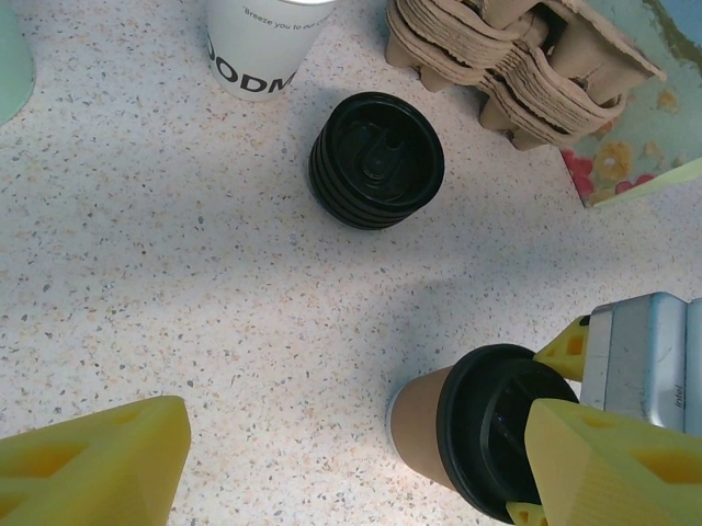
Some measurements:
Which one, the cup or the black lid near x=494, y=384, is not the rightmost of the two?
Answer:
the cup
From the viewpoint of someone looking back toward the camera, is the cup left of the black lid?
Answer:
no
